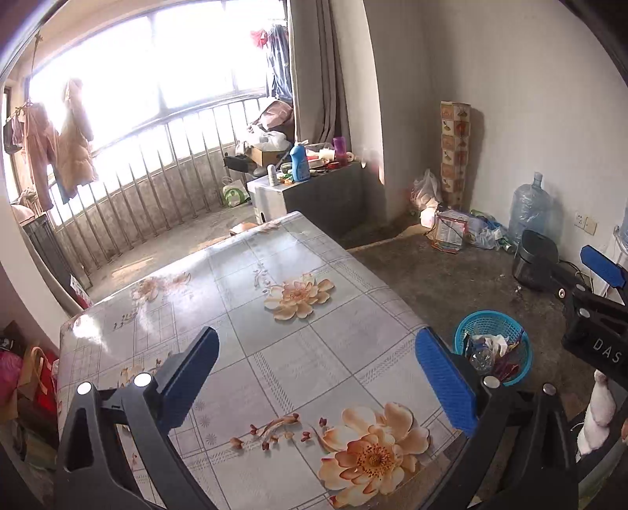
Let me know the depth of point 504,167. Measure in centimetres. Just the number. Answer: 108.0
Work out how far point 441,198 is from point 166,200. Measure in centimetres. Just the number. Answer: 230.2
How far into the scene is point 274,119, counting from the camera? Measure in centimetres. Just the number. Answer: 143.2
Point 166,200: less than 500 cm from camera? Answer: Yes.
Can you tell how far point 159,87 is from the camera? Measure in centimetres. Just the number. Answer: 144.2
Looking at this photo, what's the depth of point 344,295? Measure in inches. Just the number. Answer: 14.3
